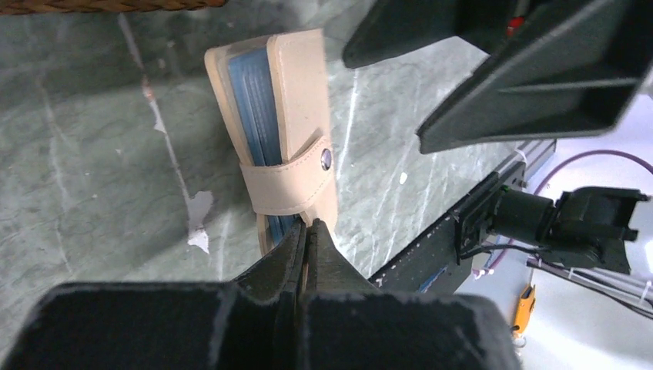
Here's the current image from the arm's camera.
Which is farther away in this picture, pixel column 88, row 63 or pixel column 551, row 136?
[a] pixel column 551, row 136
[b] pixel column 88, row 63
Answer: a
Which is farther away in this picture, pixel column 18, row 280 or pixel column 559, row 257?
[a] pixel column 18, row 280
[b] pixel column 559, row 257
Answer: b
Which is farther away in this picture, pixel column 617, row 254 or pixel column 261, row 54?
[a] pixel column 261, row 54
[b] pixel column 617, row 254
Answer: b
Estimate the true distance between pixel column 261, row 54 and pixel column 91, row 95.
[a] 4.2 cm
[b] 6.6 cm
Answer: b
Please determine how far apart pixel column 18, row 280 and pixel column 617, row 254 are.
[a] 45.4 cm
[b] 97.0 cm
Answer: a
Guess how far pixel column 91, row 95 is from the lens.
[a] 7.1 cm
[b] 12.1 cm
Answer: b
